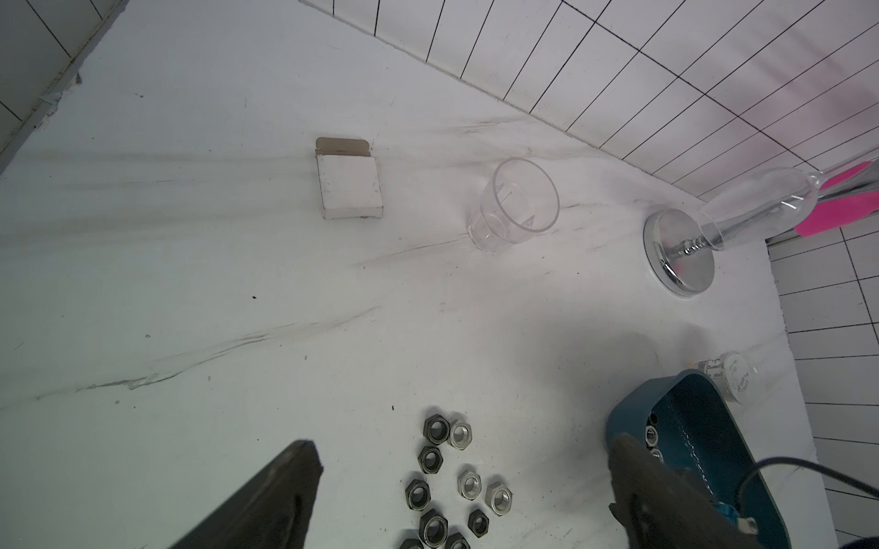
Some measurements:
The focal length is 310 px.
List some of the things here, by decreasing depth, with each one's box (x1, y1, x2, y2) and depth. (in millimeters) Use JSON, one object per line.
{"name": "round chrome stand", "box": [644, 209, 715, 296], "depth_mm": 513}
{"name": "teal plastic bin", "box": [605, 370, 790, 549], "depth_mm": 419}
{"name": "clear drinking glass", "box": [696, 168, 819, 250], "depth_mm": 359}
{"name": "small white box", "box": [316, 155, 383, 220], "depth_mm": 328}
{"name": "metal hex nut", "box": [448, 420, 472, 450], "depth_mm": 320}
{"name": "metal hex nut", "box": [485, 482, 512, 516], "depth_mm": 319}
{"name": "metal hex nut", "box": [423, 414, 450, 446], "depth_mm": 312}
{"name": "metal hex nut", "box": [457, 469, 482, 501], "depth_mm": 312}
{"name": "metal hex nut", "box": [468, 509, 489, 538], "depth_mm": 306}
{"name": "metal hex nut", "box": [418, 445, 443, 474], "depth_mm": 303}
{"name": "metal hex nut", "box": [405, 479, 431, 511], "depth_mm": 291}

